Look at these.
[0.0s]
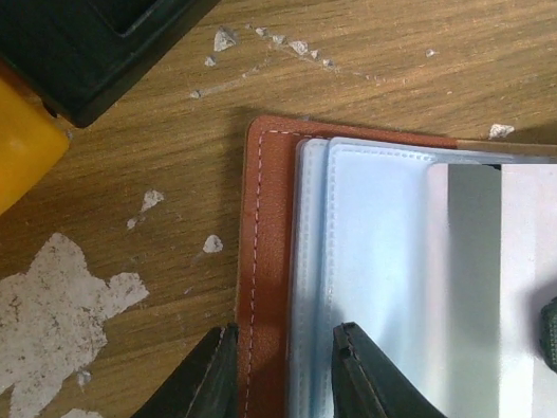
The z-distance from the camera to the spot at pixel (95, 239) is 9.7 centimetres.
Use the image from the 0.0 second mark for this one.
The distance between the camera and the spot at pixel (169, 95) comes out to 10.1 centimetres.
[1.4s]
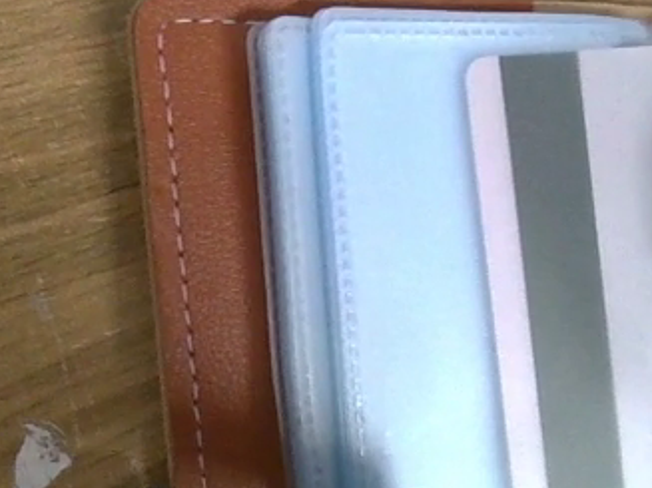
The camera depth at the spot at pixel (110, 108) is 9.6 centimetres.
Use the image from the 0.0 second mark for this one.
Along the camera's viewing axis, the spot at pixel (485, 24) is 11.8 centimetres out.
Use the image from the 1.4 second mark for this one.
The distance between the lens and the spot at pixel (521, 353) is 10.4 centimetres.
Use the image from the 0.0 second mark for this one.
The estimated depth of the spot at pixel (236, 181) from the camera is 10.3 centimetres.
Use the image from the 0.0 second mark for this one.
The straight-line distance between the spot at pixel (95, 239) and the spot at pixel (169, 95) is 3.8 centimetres.
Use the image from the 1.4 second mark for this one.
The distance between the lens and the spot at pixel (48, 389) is 9.2 centimetres.
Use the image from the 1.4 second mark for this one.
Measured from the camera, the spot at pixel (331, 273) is 9.5 centimetres away.
